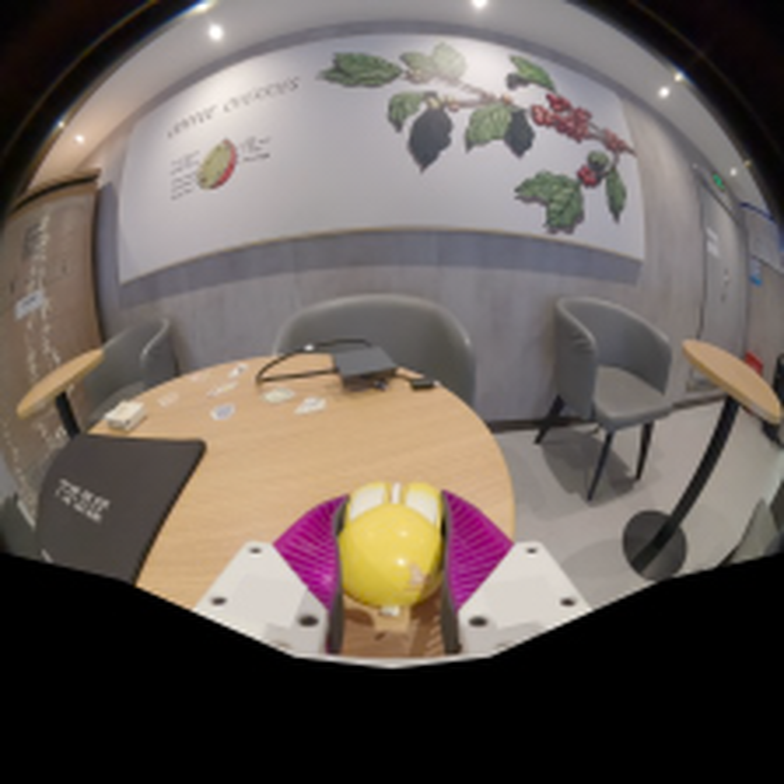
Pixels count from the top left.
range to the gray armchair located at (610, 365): 134.7cm.
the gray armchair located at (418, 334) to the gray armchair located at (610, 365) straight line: 111.7cm.
